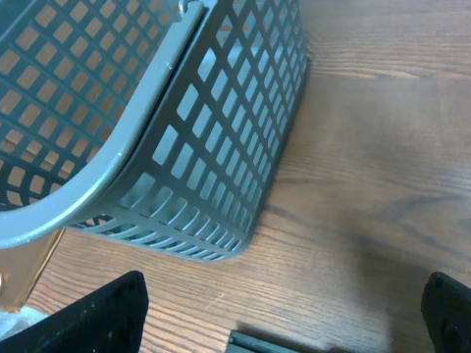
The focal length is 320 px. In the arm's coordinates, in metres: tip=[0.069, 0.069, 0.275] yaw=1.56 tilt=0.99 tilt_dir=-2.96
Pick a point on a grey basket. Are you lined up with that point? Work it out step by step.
Grey basket: at (128, 127)
Spot straight below the gripper: (353, 334)
Error right in the image ≈ -0.084 m
Error up in the image ≈ 0.084 m
Image right, in the arm's axes = (cos(yaw), sin(yaw)) = (cos(1.56), sin(1.56)) = (0.011, 1.000)
Image up, in the arm's axes = (-sin(yaw), cos(yaw)) = (-1.000, 0.011)
Move = error right × image right + error up × image up = -0.084 × (0.011, 1.000) + 0.084 × (-1.000, 0.011) = (-0.085, -0.083) m
Goal = tip + move = (0.069, 0.069) + (-0.085, -0.083) = (-0.016, -0.014) m
Distance to move = √((-0.085)² + (-0.083)²) = 0.119 m
Lined up (within 0.02 m)? 0.119 ≥ 0.02, so no
